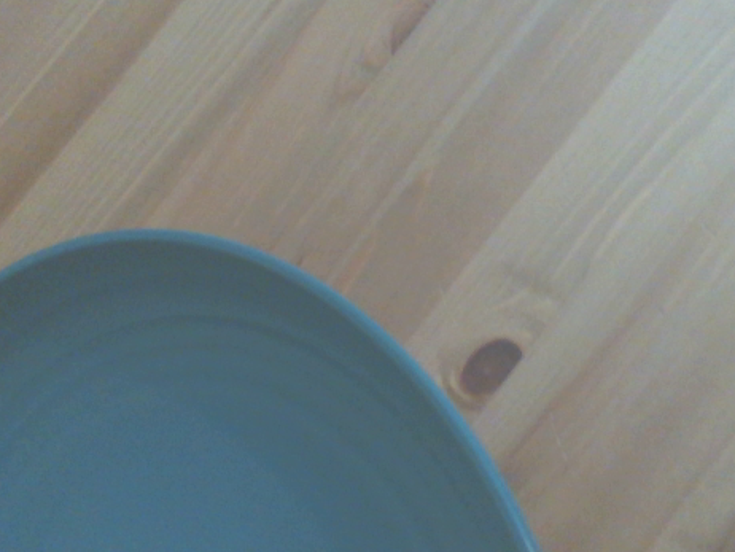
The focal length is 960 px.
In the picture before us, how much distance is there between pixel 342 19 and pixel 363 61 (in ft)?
0.079

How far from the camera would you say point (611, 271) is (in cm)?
43.3

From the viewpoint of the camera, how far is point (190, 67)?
0.481 metres

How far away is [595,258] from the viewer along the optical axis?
17.14 inches

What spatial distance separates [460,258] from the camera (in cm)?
44.3

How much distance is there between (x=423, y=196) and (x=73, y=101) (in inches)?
7.15

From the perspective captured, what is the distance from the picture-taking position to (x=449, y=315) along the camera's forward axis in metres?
0.438

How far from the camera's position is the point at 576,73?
455mm

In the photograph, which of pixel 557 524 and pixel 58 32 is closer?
pixel 557 524

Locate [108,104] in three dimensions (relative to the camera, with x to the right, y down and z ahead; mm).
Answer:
(-127, -85, 483)

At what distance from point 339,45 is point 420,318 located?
0.462ft

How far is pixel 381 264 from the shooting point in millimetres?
447

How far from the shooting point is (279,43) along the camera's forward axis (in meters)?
0.478

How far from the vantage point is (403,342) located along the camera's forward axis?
0.438 metres

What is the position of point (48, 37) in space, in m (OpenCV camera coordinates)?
(-0.160, -0.120, 0.495)

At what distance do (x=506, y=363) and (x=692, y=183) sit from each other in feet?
0.382

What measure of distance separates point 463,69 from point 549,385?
15.5 cm

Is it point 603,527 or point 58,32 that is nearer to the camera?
point 603,527

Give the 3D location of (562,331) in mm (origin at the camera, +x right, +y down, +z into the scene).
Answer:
(87, 25, 430)

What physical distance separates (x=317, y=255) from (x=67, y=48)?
0.552 feet
